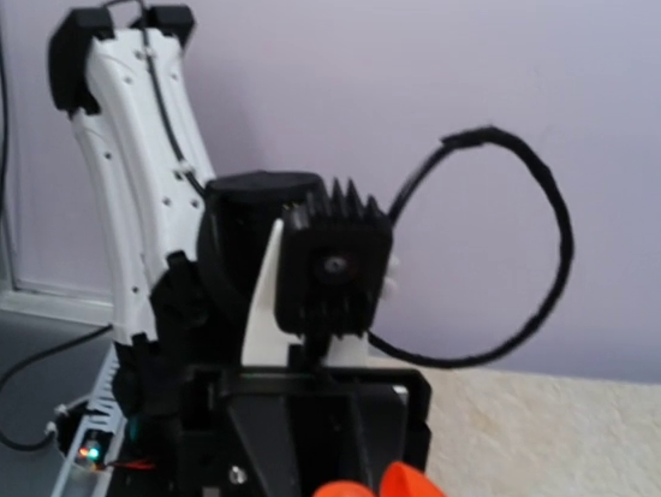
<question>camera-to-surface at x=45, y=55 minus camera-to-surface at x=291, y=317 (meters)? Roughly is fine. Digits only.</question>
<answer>0.39</answer>
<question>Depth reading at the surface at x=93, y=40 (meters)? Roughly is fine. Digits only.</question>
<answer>0.40</answer>
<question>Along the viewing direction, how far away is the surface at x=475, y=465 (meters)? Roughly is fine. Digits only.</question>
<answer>0.62</answer>
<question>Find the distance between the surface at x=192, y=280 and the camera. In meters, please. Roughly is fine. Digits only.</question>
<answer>0.35</answer>
